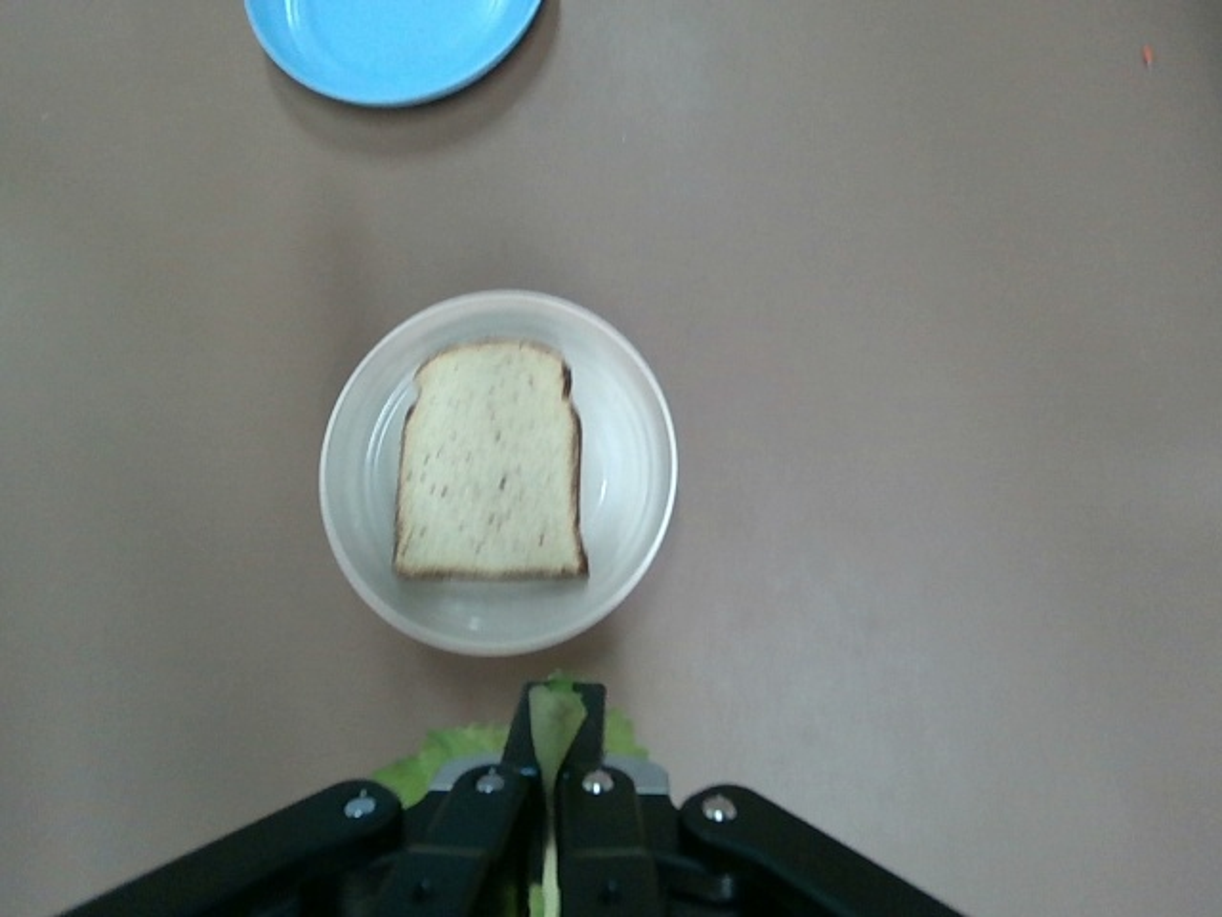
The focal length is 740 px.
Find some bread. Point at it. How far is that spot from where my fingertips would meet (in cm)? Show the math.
Where the fingertips would meet: at (567, 730), depth: about 16.4 cm
Bread: at (489, 463), depth: about 41.3 cm
Ahead = object depth - fingertip depth = 41.3 - 16.4 = 24.9 cm
Right of the fingertips: about -6.0 cm
Down from the fingertips: about -5.9 cm
Straight-line distance = sqrt(ahead^2 + right^2 + down^2) = sqrt(24.9^2 + (-6.0)^2 + (-5.9)^2) = 26.3 cm
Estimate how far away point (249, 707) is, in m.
0.42
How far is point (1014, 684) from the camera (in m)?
0.39
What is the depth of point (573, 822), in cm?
10.8
